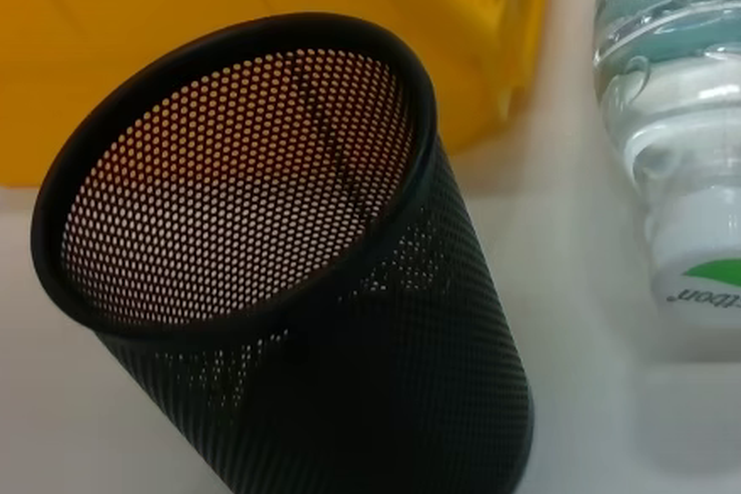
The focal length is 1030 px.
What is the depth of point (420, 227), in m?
0.180
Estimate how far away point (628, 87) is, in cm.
25.5
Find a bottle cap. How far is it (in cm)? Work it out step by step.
Position in the image: (728, 246)
Endpoints: (721, 186), (735, 327)
Size in pixels = sqrt((735 - 721)^2 + (327 - 186)^2) = 142 px
True size: about 3.3 cm
Depth = focal length * true size / size in pixels = 1030 * 3.3 / 142 = 23.9 cm
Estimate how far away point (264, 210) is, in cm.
25.0
